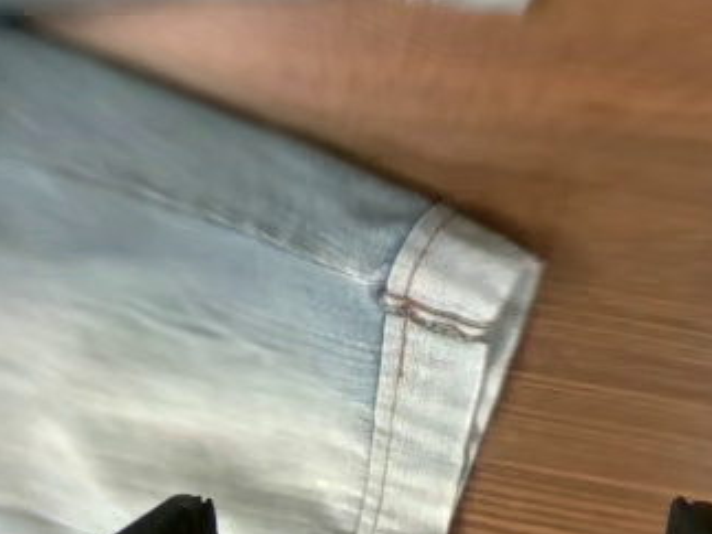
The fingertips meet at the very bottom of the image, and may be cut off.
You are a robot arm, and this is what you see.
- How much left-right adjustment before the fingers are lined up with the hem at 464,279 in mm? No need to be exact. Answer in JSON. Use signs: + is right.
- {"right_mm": 6}
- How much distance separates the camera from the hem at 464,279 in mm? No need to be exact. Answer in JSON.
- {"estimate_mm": 225}
